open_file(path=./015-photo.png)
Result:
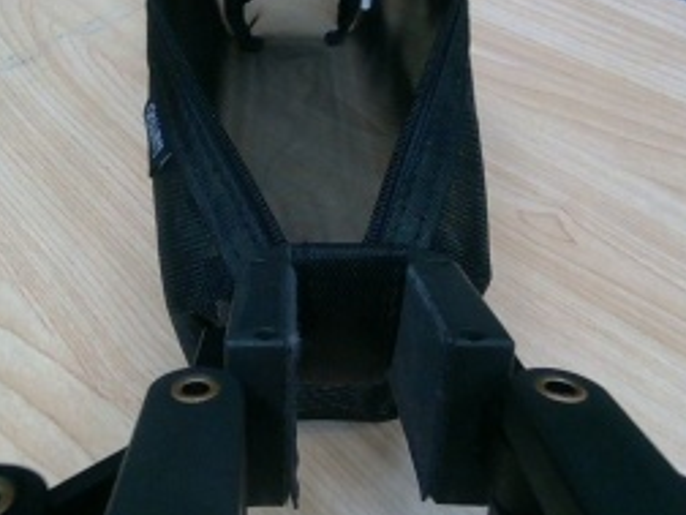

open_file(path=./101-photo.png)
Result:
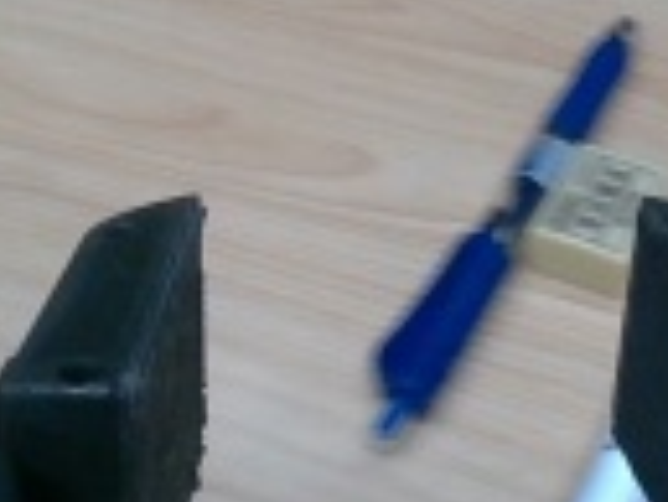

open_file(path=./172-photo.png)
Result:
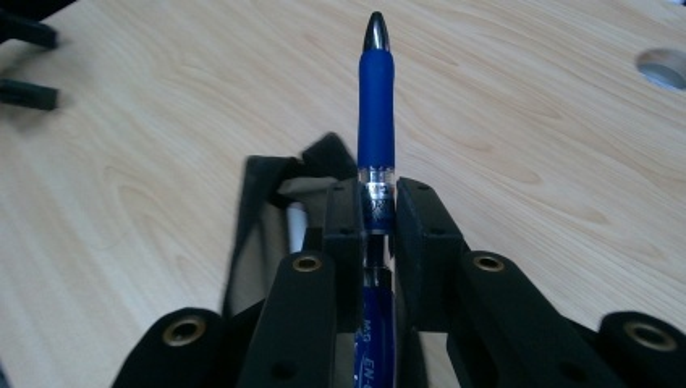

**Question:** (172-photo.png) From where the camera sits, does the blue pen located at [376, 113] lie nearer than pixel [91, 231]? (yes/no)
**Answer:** Yes.

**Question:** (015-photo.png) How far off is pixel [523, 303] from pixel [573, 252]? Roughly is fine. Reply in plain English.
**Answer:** Roughly 3 centimetres.

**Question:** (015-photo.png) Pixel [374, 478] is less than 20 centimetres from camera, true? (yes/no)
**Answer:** Yes.

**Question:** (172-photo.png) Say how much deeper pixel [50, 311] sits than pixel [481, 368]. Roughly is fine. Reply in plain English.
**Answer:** Depth difference is 18 centimetres.

